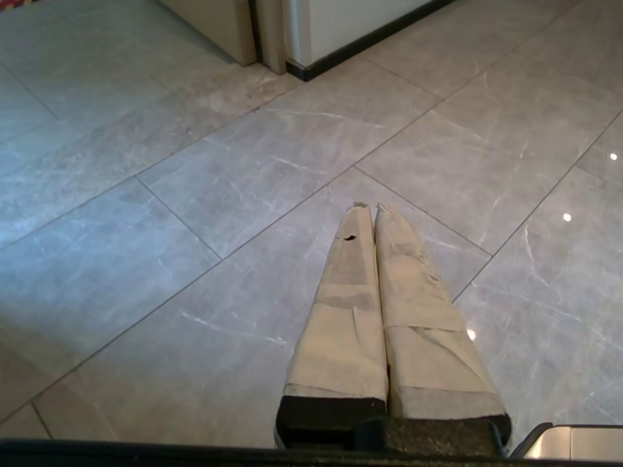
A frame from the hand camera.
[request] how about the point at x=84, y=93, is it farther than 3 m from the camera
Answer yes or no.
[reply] No.
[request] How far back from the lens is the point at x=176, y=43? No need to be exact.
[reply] About 1.5 m from the camera.
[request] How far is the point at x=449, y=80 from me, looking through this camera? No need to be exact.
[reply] It's about 1.3 m away.
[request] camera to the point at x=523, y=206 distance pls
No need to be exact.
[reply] 1.0 m.
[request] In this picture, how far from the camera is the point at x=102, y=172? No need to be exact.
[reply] Somewhere near 1.1 m.
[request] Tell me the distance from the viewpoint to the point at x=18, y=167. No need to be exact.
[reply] 1.1 m or so.
